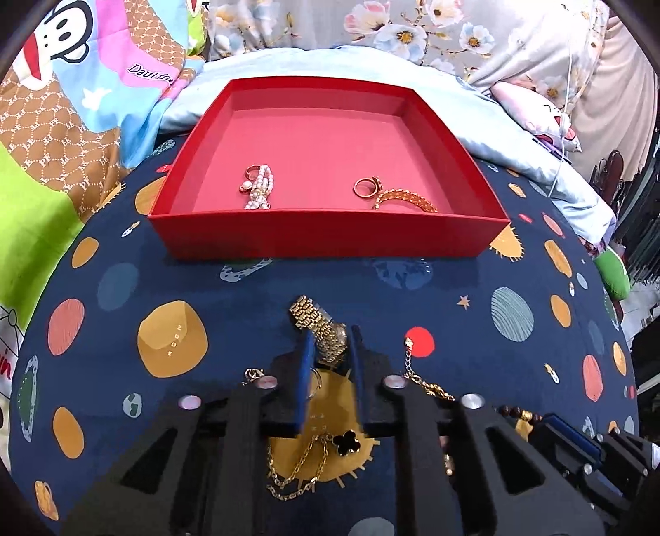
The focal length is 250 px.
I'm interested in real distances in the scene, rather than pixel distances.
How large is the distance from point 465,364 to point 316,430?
0.316 feet

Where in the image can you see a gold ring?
[365, 188]

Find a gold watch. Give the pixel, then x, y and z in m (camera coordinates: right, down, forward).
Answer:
(319,325), at (-0.005, 0.030, 0.129)

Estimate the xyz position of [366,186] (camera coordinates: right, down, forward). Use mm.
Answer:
(32, -72, 215)

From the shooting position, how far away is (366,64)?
69.6 centimetres

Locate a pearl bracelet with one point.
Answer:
[259,190]

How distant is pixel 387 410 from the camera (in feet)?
0.220

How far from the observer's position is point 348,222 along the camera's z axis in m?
0.138

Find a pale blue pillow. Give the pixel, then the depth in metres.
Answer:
(515,136), 0.469 metres

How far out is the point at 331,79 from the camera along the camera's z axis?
0.253m

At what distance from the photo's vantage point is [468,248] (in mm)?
172

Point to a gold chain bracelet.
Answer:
[407,198]

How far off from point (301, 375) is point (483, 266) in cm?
17.5

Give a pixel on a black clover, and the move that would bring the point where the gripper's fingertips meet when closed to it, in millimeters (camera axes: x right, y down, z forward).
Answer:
(347, 443), offset (9, 50, -29)

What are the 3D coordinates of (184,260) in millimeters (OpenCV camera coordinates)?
(-101, -5, 154)

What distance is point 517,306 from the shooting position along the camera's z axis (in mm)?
161

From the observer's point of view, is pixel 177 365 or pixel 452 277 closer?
pixel 177 365

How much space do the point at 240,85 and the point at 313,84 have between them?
0.092 meters

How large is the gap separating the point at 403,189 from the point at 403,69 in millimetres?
889

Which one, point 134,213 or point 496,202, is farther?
point 134,213

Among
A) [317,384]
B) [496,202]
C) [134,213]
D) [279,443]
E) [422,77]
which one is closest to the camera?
[279,443]

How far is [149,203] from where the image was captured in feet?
0.631

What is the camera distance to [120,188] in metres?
0.210
